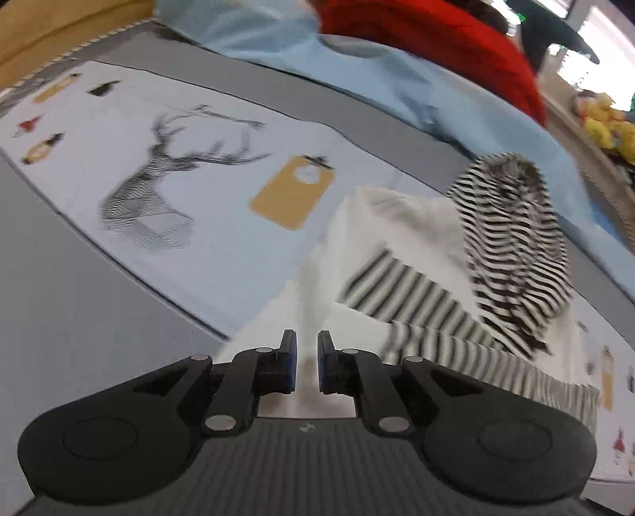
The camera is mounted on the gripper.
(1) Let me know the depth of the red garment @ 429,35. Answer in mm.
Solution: 415 millimeters, roughly.
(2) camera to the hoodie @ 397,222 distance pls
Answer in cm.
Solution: It's 32.4 centimeters away.
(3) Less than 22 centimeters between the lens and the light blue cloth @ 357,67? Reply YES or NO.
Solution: NO
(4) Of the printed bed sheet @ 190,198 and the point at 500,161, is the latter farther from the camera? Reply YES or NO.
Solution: YES
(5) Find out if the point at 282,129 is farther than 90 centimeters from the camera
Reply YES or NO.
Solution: NO
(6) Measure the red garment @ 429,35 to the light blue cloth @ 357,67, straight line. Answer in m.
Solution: roughly 0.170 meters
